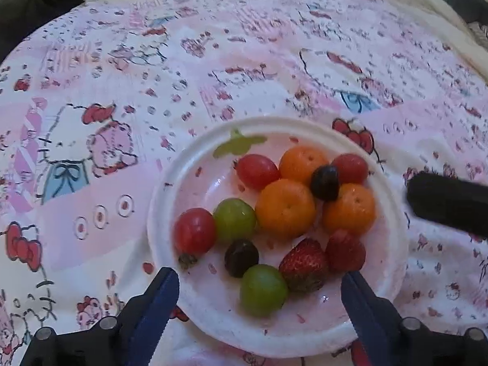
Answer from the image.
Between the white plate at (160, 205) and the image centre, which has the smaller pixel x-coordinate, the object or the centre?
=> the object
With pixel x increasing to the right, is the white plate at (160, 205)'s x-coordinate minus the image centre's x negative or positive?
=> negative
